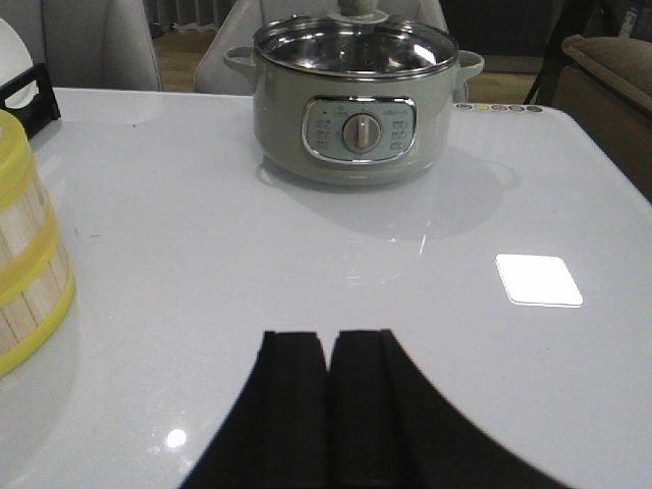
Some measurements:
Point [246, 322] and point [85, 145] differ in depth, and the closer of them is point [246, 322].
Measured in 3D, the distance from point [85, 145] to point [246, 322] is 40.8 cm.
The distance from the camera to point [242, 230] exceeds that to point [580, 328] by 10.1 cm.
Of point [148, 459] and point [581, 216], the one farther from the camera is point [581, 216].
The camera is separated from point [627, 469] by 32.8 cm.
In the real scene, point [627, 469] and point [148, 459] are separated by 31.0 cm, point to point.
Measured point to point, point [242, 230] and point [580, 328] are 32.9 cm apart.
